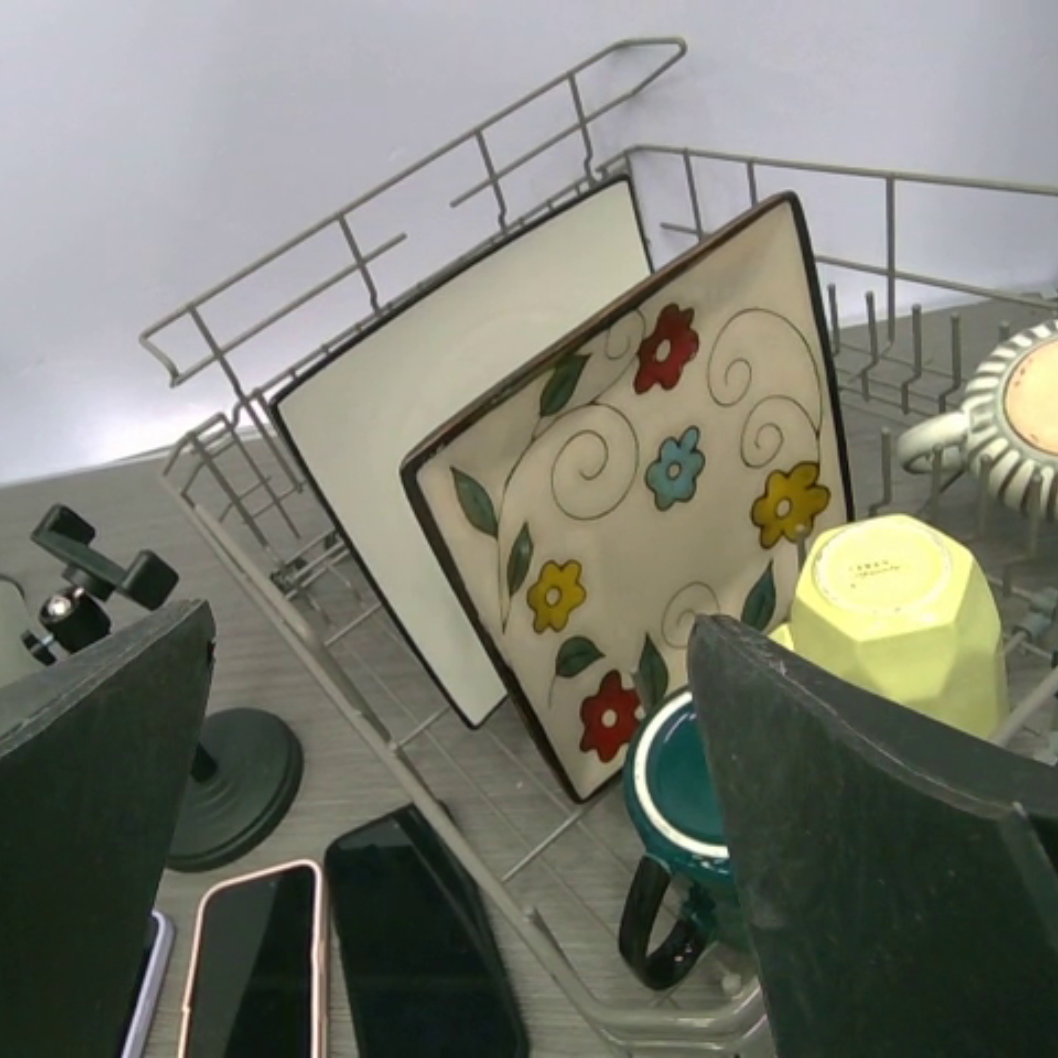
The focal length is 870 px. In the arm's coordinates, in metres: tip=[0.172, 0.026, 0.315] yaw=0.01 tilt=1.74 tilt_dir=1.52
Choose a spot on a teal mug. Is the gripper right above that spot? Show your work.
Teal mug: pixel (671, 803)
Spot straight below the gripper: (637, 997)
Error right in the picture ≈ 0.019 m
Error up in the picture ≈ 0.072 m
Picture right, in the arm's axes = (cos(yaw), sin(yaw)) = (cos(0.01), sin(0.01)) = (1.000, 0.010)
Picture up, in the arm's axes = (-sin(yaw), cos(yaw)) = (-0.010, 1.000)
Move = error right × picture right + error up × picture up = 0.019 × (1.000, 0.010) + 0.072 × (-0.010, 1.000) = (0.018, 0.072) m
New position = tip + move = (0.172, 0.026) + (0.018, 0.072) = (0.190, 0.098) m
Distance to move = √(0.018² + 0.072²) = 0.074 m
Lined up (within 0.02 m)? 0.074 ≥ 0.02, so no
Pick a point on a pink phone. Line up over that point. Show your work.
Pink phone: pixel (254, 992)
Spot straight below the gripper: (637, 997)
Error right in the picture ≈ -0.210 m
Error up in the picture ≈ 0.077 m
Picture right, in the arm's axes = (cos(yaw), sin(yaw)) = (cos(0.01), sin(0.01)) = (1.000, 0.010)
Picture up, in the arm's axes = (-sin(yaw), cos(yaw)) = (-0.010, 1.000)
Move = error right × picture right + error up × picture up = -0.210 × (1.000, 0.010) + 0.077 × (-0.010, 1.000) = (-0.211, 0.075) m
New position = tip + move = (0.172, 0.026) + (-0.211, 0.075) = (-0.039, 0.101) m
Distance to move = √((-0.211)² + 0.075²) = 0.224 m
Lined up before the move (within 0.02 m)? 0.224 ≥ 0.02, so no
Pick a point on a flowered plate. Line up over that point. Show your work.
Flowered plate: pixel (627, 490)
Spot straight below the gripper: (637, 997)
Error right in the picture ≈ 0.030 m
Error up in the picture ≈ 0.192 m
Picture right, in the arm's axes = (cos(yaw), sin(yaw)) = (cos(0.01), sin(0.01)) = (1.000, 0.010)
Picture up, in the arm's axes = (-sin(yaw), cos(yaw)) = (-0.010, 1.000)
Move = error right × picture right + error up × picture up = 0.030 × (1.000, 0.010) + 0.192 × (-0.010, 1.000) = (0.028, 0.192) m
New position = tip + move = (0.172, 0.026) + (0.028, 0.192) = (0.200, 0.218) m
Distance to move = √(0.028² + 0.192²) = 0.194 m
Lined up before the move (within 0.02 m)? 0.194 ≥ 0.02, so no
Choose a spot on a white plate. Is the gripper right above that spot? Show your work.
White plate: pixel (353, 417)
Spot straight below the gripper: (637, 997)
Error right in the picture ≈ -0.079 m
Error up in the picture ≈ 0.228 m
Picture right, in the arm's axes = (cos(yaw), sin(yaw)) = (cos(0.01), sin(0.01)) = (1.000, 0.010)
Picture up, in the arm's axes = (-sin(yaw), cos(yaw)) = (-0.010, 1.000)
Move = error right × picture right + error up × picture up = -0.079 × (1.000, 0.010) + 0.228 × (-0.010, 1.000) = (-0.081, 0.227) m
New position = tip + move = (0.172, 0.026) + (-0.081, 0.227) = (0.091, 0.253) m
Distance to move = √((-0.081)² + 0.227²) = 0.241 m
Lined up (within 0.02 m)? 0.241 ≥ 0.02, so no
